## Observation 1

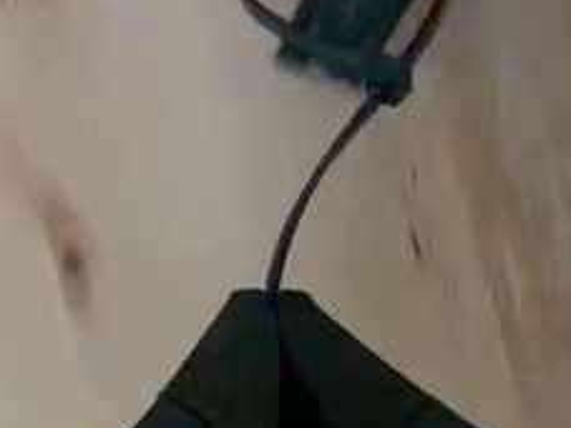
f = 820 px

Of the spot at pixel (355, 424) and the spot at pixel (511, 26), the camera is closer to the spot at pixel (355, 424).
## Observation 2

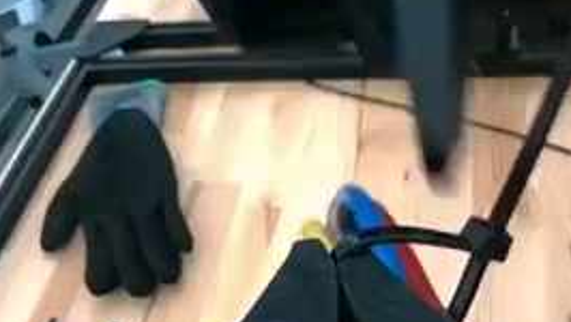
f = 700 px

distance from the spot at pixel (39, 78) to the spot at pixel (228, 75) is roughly 1.562 metres
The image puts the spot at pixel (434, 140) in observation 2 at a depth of 0.115 metres.
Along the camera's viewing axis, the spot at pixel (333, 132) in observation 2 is 0.579 metres out.
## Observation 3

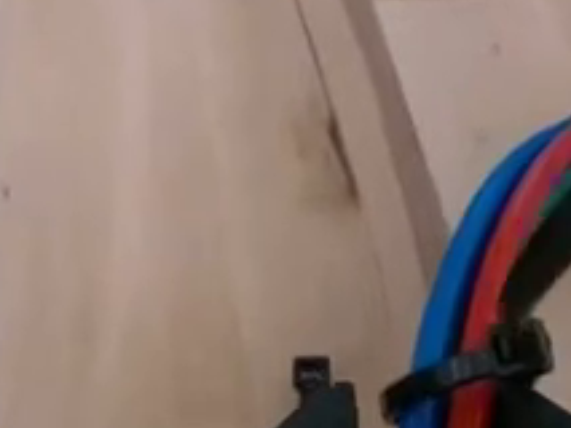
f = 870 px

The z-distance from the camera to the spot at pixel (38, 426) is 0.146 metres.
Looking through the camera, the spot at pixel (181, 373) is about 0.153 metres away.
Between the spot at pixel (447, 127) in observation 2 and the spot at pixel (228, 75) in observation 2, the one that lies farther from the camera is the spot at pixel (228, 75) in observation 2.
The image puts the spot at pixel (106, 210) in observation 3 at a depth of 0.176 metres.
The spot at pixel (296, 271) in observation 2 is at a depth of 0.094 metres.
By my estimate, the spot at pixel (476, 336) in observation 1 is 0.159 metres from the camera.
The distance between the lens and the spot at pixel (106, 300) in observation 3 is 0.162 metres.
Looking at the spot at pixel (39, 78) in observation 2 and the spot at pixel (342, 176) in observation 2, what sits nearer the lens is the spot at pixel (342, 176) in observation 2.
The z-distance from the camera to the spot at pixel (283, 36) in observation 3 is 0.211 metres.
